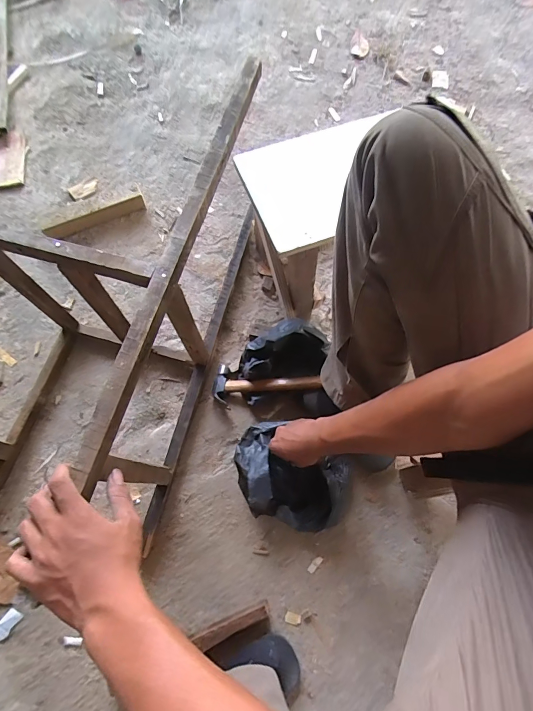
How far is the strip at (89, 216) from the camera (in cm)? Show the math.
Edge pixels: (41, 232), (142, 194)
Real span ≈ 25.0 cm
Span in the image = √((142 − 41)² + (232 − 194)²) = 108 px
Focal length ≈ 370 px
Depth = focal length × real span / span in the image = 370 × 25.0 / 108 = 85.6 cm
